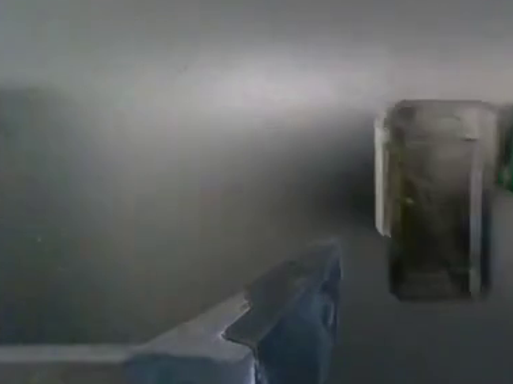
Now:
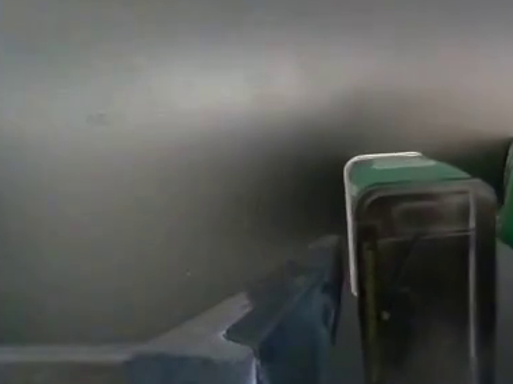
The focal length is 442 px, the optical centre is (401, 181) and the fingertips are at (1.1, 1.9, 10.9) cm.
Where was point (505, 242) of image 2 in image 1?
[508, 189]
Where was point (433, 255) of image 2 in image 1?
[447, 161]
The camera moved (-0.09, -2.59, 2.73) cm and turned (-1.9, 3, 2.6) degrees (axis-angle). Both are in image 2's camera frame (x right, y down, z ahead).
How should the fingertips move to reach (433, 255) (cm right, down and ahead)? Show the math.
In image 1: (447, 161)
Lens distortion: small
With the camera's turn undone = (447, 161) rotated by (1.9, -3, -2.6) degrees = (423, 145)
Disparity in y = 145 - 255 = -110 px
Pixels from centre = 145 - 181 = -36 px
Depth = (focal length * move down - pixels from centre * move ahead) / disparity = (442 * (-2.59) - (-36) * 2.73) / (-110) = (-1144.78 - (-98.28)) / (-110) = -1046.5 / (-110) = 9.5 cm
Right of the camera = (x - centre x) * depth / focal length = (433 - 401) * 9.5 / 442 = 0.7 cm
Down from the camera = (y - centre y) * depth / focal length = (255 - 181) * 9.5 / 442 = 1.6 cm
Offset = (right, down, depth) - fingertips = (0.7, 1.6, 9.5) - (1.1, 1.9, 10.9) = (-0.4, -0.3, -1.4) cm
Between the fingers? yes
